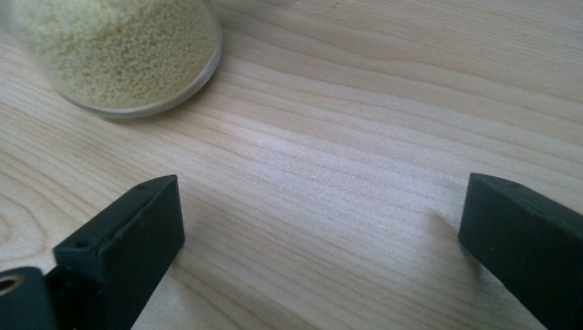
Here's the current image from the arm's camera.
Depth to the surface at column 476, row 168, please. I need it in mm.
131
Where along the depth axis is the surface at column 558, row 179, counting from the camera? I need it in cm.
13
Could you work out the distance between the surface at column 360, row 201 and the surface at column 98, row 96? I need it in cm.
12
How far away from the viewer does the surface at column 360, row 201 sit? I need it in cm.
13
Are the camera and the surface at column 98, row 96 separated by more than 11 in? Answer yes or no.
no
